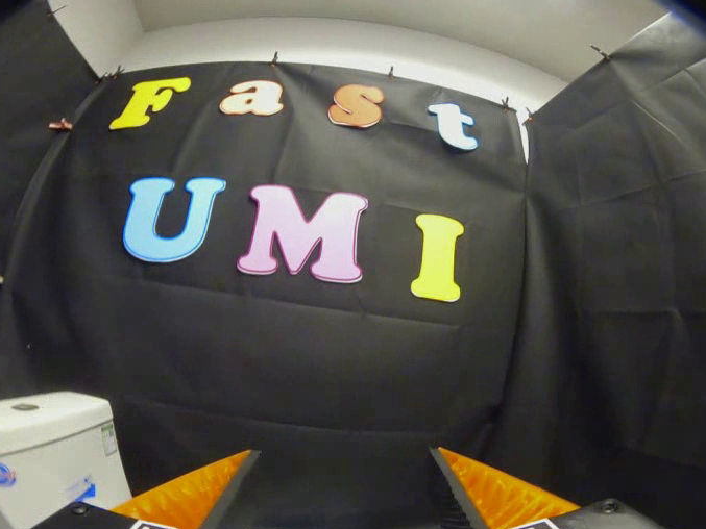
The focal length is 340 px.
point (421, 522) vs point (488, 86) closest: point (421, 522)
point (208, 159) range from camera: 999 mm
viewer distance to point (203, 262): 923 mm
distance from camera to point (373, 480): 854 mm
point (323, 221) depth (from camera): 1018 mm
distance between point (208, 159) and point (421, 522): 1655 mm
